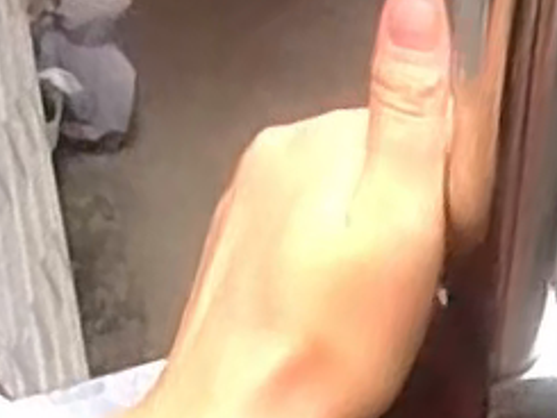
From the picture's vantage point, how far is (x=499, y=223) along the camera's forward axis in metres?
0.316

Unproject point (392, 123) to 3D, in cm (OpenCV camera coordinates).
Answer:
(2.8, -2.1, 32.2)

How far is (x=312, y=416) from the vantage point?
0.321m

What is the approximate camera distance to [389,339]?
0.323m

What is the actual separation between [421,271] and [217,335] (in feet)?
0.180

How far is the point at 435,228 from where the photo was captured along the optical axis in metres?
0.321

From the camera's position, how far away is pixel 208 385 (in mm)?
329

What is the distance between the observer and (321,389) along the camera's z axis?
1.053ft

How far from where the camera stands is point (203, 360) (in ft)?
1.098

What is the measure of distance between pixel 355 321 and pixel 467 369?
0.047 m

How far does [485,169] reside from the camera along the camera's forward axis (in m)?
0.298

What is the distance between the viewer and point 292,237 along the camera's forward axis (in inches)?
12.91

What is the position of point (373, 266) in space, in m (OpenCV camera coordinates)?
(0.023, 0.014, 0.317)

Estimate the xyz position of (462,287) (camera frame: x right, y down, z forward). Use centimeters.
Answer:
(4.9, 2.1, 34.5)

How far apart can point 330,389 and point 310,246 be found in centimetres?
3.6
